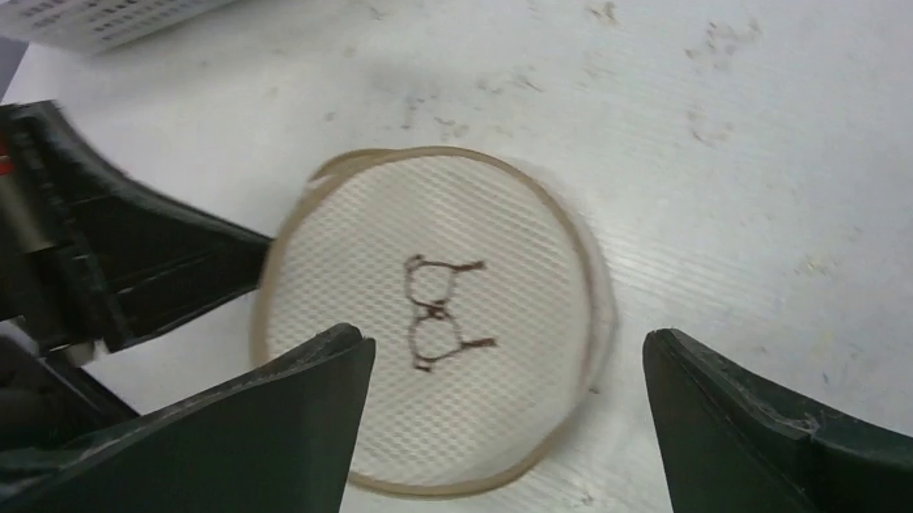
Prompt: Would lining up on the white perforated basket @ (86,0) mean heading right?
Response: no

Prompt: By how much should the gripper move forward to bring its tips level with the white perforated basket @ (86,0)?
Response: The white perforated basket @ (86,0) is 30.5 centimetres ahead.

